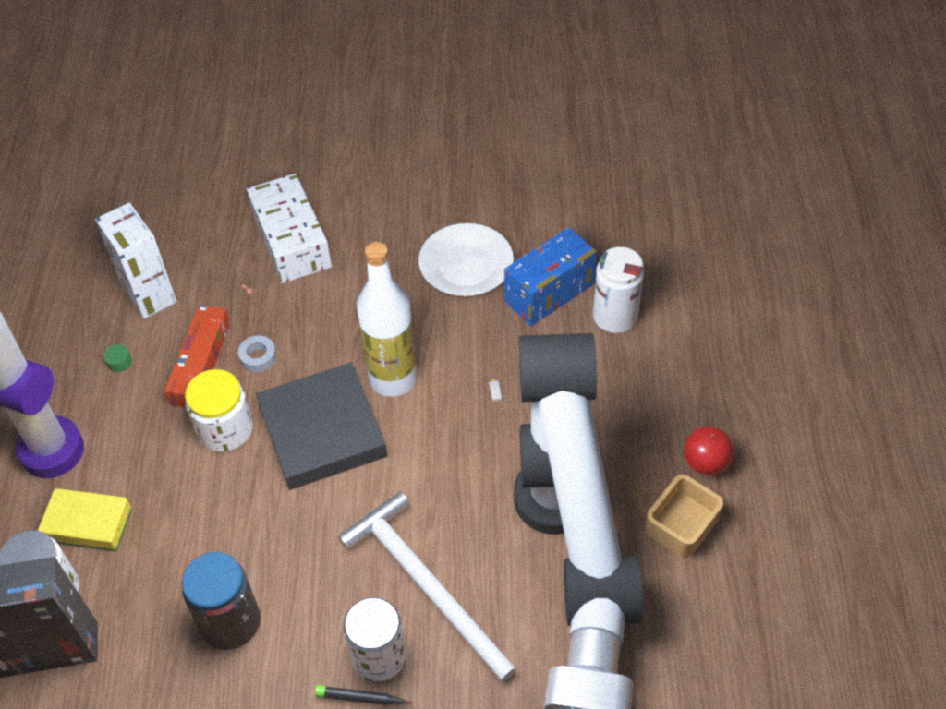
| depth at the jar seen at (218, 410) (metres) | 1.80 |
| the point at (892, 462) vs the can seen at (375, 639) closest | can seen at (375, 639) |
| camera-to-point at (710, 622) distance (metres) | 1.70 |
